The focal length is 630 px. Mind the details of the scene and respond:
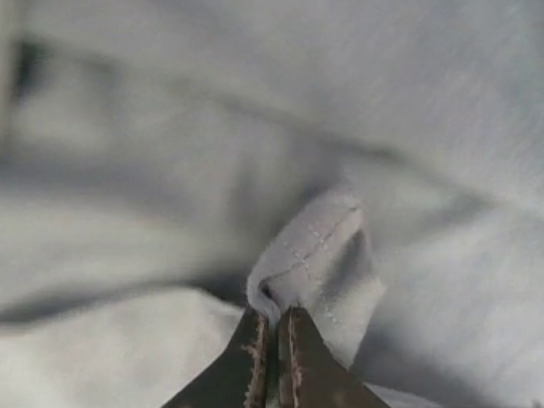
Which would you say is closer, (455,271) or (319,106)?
(319,106)

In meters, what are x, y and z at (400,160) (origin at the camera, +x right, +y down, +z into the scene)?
(0.032, -0.011, 0.158)

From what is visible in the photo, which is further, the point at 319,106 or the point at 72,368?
the point at 72,368

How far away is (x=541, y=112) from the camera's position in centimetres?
15.0

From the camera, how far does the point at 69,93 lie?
0.150 m

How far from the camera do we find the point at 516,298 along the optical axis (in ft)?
0.586

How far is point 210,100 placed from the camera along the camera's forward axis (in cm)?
15.0

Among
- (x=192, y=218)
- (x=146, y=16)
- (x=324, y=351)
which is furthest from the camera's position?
(x=192, y=218)

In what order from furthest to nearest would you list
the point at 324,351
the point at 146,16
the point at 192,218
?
1. the point at 192,218
2. the point at 146,16
3. the point at 324,351

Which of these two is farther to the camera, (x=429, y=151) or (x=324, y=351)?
(x=429, y=151)

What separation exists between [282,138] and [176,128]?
2.6 cm

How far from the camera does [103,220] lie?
0.533 ft

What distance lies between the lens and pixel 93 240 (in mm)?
165

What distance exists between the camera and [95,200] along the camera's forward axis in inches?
6.30

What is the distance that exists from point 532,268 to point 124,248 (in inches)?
4.44

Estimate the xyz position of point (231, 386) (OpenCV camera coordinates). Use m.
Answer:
(-0.006, 0.027, 0.093)

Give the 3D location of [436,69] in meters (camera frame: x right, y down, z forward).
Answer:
(0.038, -0.031, 0.147)

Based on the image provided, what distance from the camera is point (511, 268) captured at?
17.4cm

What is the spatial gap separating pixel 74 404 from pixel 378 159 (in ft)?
0.376

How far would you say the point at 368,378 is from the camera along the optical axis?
188 millimetres

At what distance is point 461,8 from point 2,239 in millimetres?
126

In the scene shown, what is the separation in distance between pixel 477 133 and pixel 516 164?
13 millimetres
